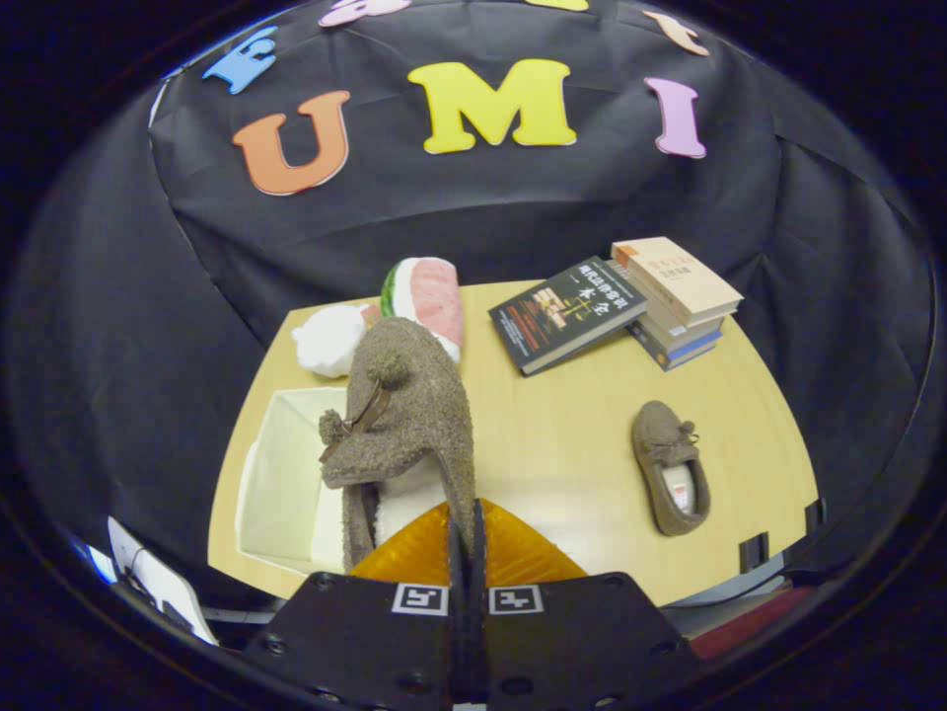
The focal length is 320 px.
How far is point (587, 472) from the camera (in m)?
0.413
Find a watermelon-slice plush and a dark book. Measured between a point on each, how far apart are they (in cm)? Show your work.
Watermelon-slice plush: pixel (419, 299), depth ~ 54.1 cm
Dark book: pixel (582, 304), depth ~ 54.5 cm
Difference in the image plane ~ 29.0 cm
Depth difference = 54.5 - 54.1 = 0.4 cm
Straight-line distance = sqrt(difference in the image plane**2 + depth difference**2) = sqrt(29.0**2 + 0.4**2) = 29.0 cm
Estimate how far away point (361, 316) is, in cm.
61.4
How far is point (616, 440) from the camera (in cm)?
44.2
